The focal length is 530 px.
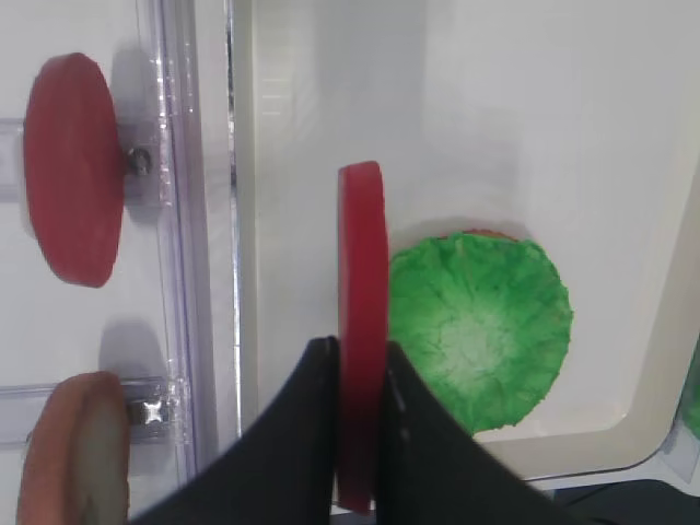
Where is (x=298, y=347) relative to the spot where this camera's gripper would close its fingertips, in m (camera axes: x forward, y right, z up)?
(0.160, -0.029, -0.029)

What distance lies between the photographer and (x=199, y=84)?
0.755 ft

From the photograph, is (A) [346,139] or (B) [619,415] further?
(B) [619,415]

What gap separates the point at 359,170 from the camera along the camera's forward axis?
11.1 cm

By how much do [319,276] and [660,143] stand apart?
0.610 ft

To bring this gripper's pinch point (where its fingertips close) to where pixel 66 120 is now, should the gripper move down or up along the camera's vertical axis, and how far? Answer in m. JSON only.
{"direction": "up", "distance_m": 0.063}

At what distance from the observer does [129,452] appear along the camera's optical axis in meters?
0.266

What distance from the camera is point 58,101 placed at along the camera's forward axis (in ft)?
0.522

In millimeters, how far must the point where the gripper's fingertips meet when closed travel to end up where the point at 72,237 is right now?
103

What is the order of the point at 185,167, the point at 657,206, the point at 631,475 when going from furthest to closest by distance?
the point at 631,475 > the point at 657,206 > the point at 185,167

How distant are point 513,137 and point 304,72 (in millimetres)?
105

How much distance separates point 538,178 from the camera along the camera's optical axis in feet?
0.892

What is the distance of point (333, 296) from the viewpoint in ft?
0.900

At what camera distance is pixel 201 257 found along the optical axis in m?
0.253

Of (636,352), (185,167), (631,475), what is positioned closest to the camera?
(185,167)

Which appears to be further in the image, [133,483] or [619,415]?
[619,415]

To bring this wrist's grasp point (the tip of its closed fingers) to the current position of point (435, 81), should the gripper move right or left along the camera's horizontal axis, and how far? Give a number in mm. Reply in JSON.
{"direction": "right", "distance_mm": 38}

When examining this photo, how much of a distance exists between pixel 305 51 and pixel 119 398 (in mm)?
180

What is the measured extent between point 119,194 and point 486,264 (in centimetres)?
16.9

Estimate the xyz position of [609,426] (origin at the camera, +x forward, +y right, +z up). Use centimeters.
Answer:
(34.4, 16.5, -12.0)

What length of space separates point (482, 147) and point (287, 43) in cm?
10.4

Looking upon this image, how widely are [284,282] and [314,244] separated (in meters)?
0.025

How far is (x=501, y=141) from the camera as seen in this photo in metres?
0.261

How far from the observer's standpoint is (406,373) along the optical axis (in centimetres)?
9.9

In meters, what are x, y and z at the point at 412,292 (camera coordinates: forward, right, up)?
(0.260, 0.030, -0.027)

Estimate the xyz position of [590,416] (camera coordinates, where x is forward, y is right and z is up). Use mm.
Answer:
(339, 150, -112)

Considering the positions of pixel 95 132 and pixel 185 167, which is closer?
pixel 95 132
